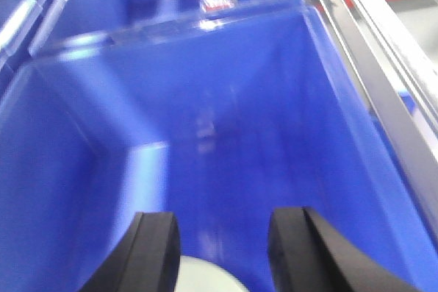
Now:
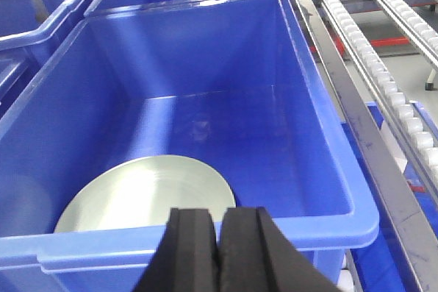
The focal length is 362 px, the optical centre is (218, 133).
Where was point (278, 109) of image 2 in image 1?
[311, 165]
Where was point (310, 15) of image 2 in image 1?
[334, 6]
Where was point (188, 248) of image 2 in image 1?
on the gripper
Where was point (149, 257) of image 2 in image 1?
out of view
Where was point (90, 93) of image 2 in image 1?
[47, 174]
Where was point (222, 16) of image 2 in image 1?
[224, 44]
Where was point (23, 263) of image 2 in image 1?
out of view
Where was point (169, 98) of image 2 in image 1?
[160, 149]
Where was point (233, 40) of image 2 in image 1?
[241, 72]
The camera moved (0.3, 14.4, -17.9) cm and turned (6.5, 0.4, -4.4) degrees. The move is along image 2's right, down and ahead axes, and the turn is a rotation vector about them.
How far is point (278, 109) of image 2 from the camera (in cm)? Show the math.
Match in image 1: (311, 165)
Lens distortion: small
With the camera's turn undone = (311, 165) rotated by (-6.5, -0.4, 4.4) degrees = (306, 214)
Disparity in y = 214 - 109 = 105 px
Pixels from centre = 214 - 133 = 81 px
Depth = (focal length · move down - pixels from centre · move ahead) / disparity = (362 · 14.4 - 81 · (-17.9)) / 105 = (5212.8 - (-1449.9)) / 105 = 6662.7 / 105 = 63.5 cm
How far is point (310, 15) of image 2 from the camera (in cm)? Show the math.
Match in image 1: (334, 6)
Lens distortion: small
With the camera's turn undone = (334, 6) rotated by (-6.5, -0.4, 4.4) degrees = (335, 59)
Disparity in y = 59 - 15 = 44 px
Pixels from centre = 59 - 133 = -74 px
Depth = (focal length · move down - pixels from centre · move ahead) / disparity = (362 · 14.4 - (-74) · (-17.9)) / 44 = (5212.8 - 1324.6) / 44 = 3888.2 / 44 = 88.4 cm
